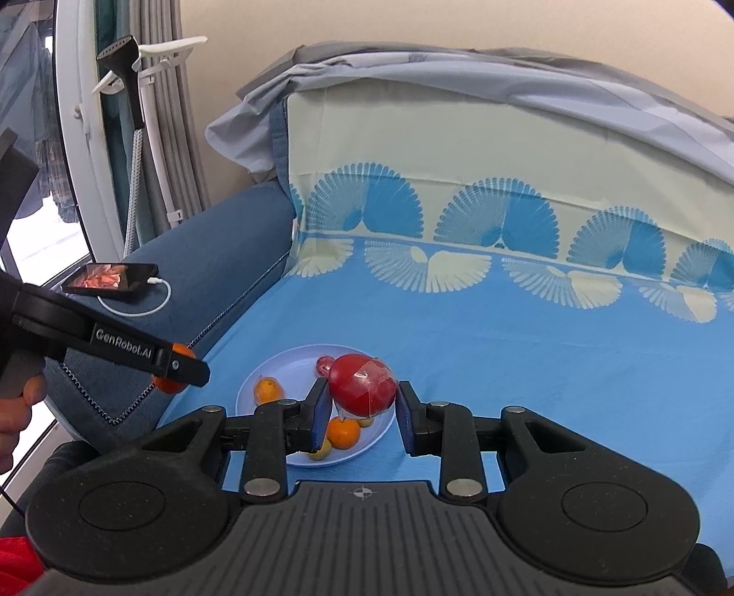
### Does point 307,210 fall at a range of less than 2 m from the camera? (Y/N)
Y

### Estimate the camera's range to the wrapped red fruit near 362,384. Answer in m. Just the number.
0.132

